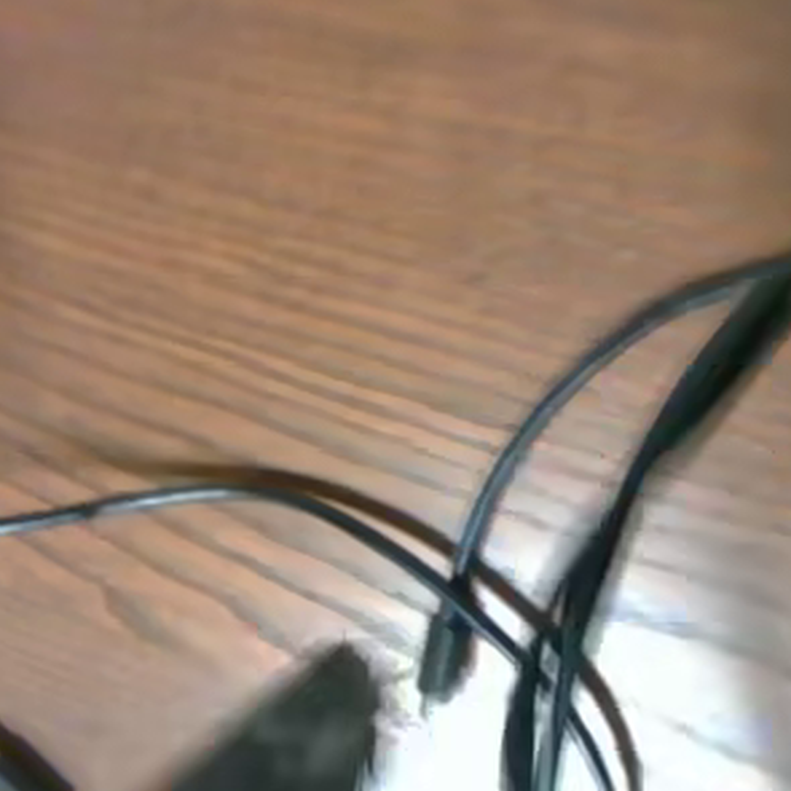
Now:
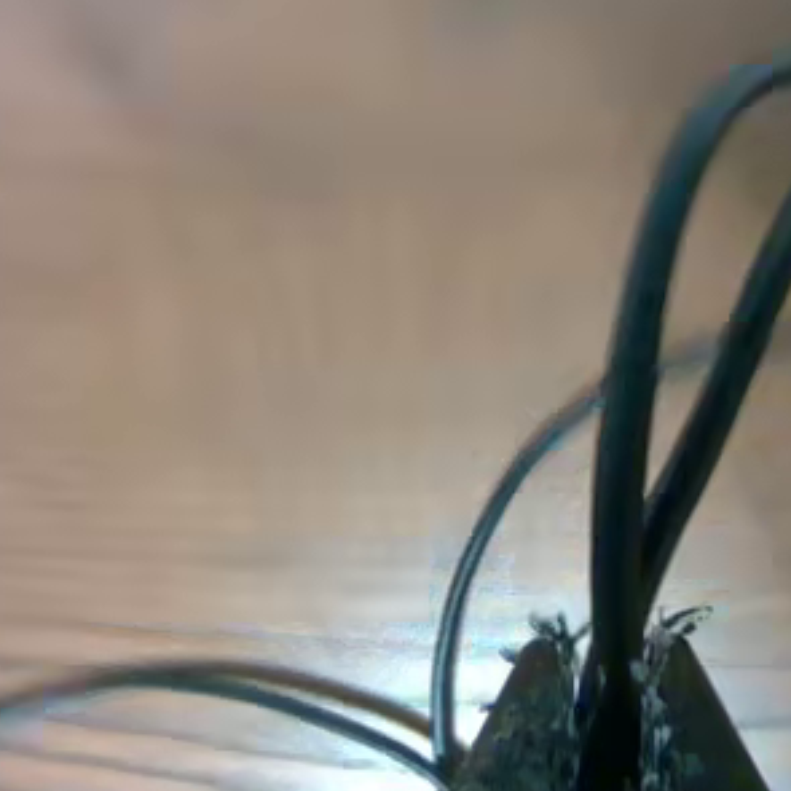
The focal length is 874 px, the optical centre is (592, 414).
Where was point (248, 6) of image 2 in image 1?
out of view
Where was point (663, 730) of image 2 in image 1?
on the gripper
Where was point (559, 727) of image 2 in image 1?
on the gripper
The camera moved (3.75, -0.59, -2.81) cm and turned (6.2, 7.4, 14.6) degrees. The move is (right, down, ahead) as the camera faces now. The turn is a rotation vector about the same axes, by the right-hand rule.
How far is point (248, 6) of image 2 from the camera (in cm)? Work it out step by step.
Same point in image 1: out of view, so can't triangulate
Estimated depth ≈ 23.8 cm
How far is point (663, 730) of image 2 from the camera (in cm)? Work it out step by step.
Same point in image 1: it moves with the camera, so can't triangulate
Estimated depth ≈ 7.1 cm
